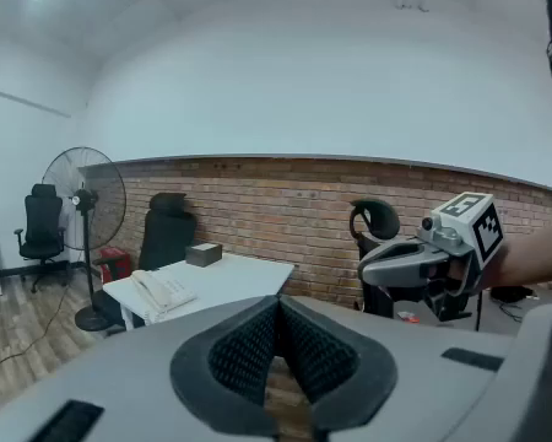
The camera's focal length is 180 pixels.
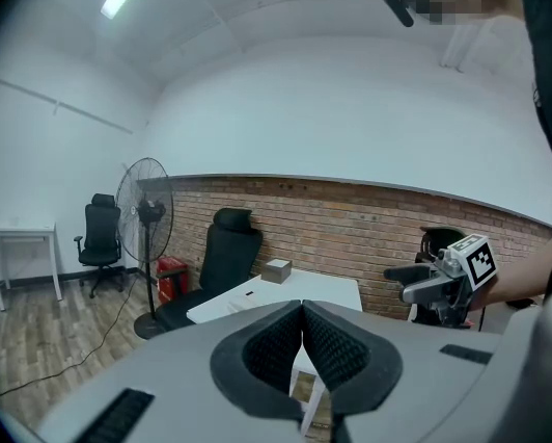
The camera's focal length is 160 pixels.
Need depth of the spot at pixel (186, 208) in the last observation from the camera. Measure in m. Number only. 1.61
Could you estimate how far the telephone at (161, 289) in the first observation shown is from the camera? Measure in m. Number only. 0.55
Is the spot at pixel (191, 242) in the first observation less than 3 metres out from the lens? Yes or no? yes
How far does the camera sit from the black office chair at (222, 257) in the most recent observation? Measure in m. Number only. 1.21
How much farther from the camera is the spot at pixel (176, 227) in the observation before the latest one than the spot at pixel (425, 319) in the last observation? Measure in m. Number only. 0.70
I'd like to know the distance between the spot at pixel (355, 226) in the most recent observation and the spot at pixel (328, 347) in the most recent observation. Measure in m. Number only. 1.07
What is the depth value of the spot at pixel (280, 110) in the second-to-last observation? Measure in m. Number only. 1.01
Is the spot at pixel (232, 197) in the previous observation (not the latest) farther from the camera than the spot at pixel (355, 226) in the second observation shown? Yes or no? yes
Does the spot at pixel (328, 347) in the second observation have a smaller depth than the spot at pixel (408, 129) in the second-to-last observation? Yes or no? yes
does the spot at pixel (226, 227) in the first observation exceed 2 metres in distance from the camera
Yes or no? no
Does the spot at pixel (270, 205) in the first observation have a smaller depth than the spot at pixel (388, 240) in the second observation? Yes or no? no
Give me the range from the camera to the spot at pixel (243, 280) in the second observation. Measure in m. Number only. 1.12
